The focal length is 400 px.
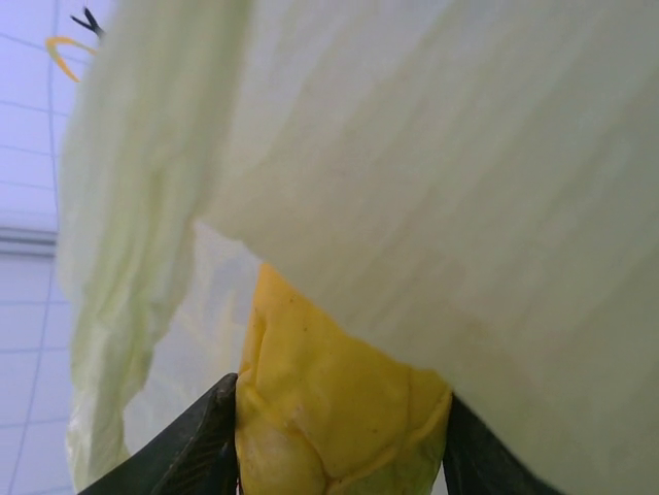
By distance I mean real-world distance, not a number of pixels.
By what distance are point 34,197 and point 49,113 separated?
6.54 inches

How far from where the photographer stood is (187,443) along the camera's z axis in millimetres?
65

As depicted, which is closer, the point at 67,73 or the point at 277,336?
the point at 277,336

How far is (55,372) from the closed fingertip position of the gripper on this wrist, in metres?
0.610

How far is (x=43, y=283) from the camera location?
587 mm

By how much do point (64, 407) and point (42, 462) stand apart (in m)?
0.065

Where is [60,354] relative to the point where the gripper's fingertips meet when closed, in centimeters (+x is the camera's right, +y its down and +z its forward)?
(-38.6, 11.4, 46.5)

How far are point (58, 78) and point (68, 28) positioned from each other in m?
0.060

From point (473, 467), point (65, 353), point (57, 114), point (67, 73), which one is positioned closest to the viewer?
point (473, 467)

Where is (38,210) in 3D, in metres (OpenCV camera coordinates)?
(-0.407, -0.051, 0.550)

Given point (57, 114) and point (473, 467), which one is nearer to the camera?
point (473, 467)

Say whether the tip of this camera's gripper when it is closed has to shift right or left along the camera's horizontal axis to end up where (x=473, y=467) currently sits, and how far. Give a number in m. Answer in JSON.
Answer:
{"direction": "right", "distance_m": 0.025}

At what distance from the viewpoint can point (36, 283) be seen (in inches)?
22.95

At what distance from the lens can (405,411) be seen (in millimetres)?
79

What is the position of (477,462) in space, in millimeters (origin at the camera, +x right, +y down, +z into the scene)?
(26, 39, 73)

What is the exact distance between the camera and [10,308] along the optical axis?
554mm

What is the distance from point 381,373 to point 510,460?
0.027 meters

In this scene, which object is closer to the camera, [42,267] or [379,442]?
[379,442]

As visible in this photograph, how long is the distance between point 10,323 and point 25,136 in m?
0.273

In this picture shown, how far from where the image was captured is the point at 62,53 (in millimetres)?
357

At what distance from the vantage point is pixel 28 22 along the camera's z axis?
33.0 cm

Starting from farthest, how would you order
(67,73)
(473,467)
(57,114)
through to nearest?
(57,114) → (67,73) → (473,467)

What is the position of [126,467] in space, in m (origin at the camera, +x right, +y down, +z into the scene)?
(-0.029, 0.031, 0.056)

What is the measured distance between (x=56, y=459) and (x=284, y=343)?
1.973ft

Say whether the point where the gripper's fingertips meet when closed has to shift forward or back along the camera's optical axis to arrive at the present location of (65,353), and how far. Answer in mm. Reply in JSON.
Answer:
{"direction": "forward", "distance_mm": 469}

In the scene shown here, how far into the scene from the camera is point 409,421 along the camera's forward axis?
7.9 cm

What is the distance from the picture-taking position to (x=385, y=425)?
7.8 cm
